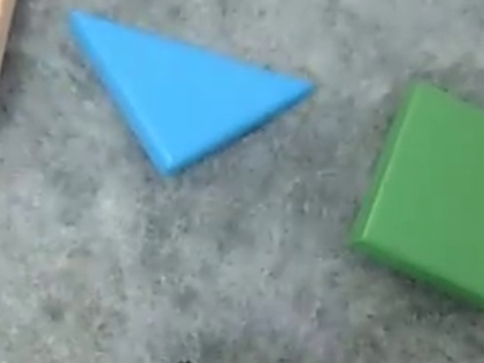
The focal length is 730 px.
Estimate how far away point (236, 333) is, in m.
0.143
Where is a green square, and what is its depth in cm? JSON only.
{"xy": [457, 197], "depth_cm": 14.4}
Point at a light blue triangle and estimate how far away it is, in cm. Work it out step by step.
Pixel: (183, 100)
Opposite edges: (157, 168), (193, 45)
Span in pixels = sqrt((193 - 157)^2 + (168 - 45)^2) = 128 px
Real span: about 2.5 cm
Depth = focal length * real span / span in pixels = 730 * 2.5 / 128 = 14.3 cm
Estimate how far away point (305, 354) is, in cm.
14.5
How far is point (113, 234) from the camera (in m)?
0.140
